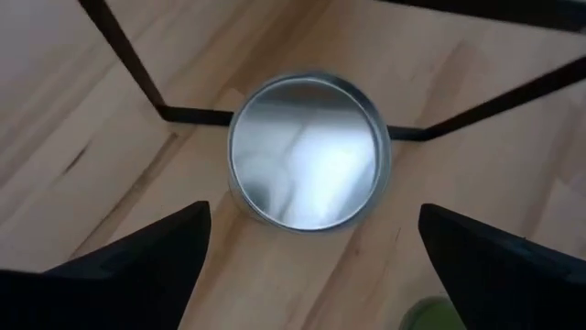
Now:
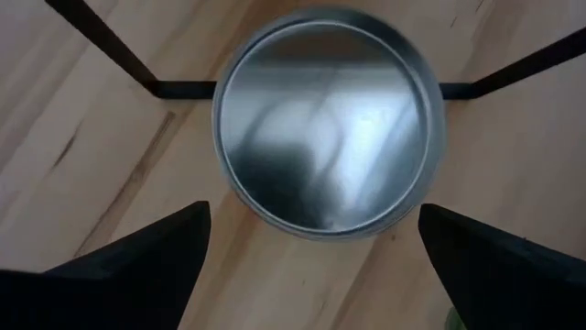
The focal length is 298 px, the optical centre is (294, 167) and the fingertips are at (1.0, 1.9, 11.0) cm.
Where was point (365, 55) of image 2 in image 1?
[339, 105]
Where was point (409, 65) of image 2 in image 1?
[369, 114]
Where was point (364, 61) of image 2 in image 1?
[338, 109]
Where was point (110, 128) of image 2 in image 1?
[119, 144]
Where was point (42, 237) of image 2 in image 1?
[44, 237]
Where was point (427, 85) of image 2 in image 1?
[380, 130]
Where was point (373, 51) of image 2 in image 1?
[343, 103]
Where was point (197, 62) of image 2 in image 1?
[202, 93]
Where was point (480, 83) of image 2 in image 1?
[430, 130]
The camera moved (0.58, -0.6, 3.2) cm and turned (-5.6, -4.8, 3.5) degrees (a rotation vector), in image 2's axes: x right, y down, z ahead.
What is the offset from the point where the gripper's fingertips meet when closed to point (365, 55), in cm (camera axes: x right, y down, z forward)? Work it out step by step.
Match in image 1: (339, 105)
Lens distortion: small
Corrected for the turn = (339, 105) rotated by (5.6, 4.8, -3.5) degrees = (361, 69)
Disparity in y = 69 - 55 = 14 px
Pixels from centre = 69 - 167 = -98 px
Depth = (focal length * move down - pixels from centre * move ahead) / disparity = (298 * (-0.6) - (-98) * 3.2) / 14 = (-178.8 - (-313.6)) / 14 = 134.8 / 14 = 9.6 cm
Right of the camera = (x - centre x) * depth / focal length = (365 - 294) * 9.6 / 298 = 2.3 cm
Down from the camera = (y - centre y) * depth / focal length = (55 - 167) * 9.6 / 298 = -3.6 cm
Offset = (right, down, depth) - fingertips = (2.3, -3.6, 9.6) - (1.0, 1.9, 11.0) = (1.3, -5.5, -1.4) cm
Between the fingers? no
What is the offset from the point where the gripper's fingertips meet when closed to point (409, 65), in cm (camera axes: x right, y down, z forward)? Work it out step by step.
Match in image 1: (369, 114)
Lens distortion: small, but the point shifts too little to triangulate reliably
Depth ≈ 9.0 cm
Right of the camera = (x - centre x) * depth / focal length = (409 - 294) * 9.0 / 298 = 3.5 cm
Down from the camera = (y - centre y) * depth / focal length = (65 - 167) * 9.0 / 298 = -3.1 cm
Offset = (right, down, depth) - fingertips = (3.5, -3.1, 9.0) - (1.0, 1.9, 11.0) = (2.5, -5.0, -2.0) cm
Between the fingers? no
